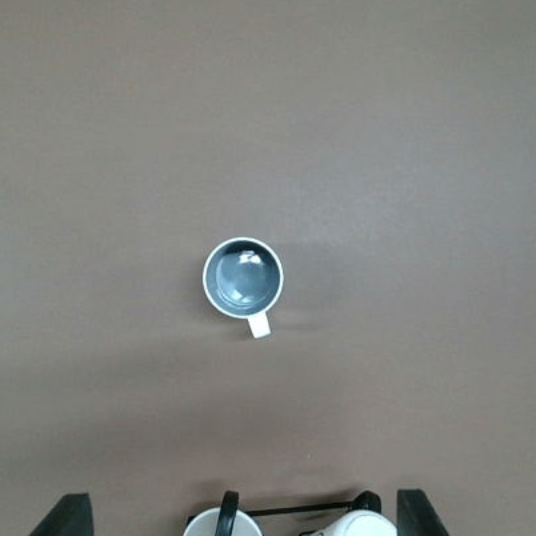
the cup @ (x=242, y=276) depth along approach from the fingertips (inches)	17
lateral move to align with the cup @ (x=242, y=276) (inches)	left by 1
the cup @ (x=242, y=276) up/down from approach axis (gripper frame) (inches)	up by 2
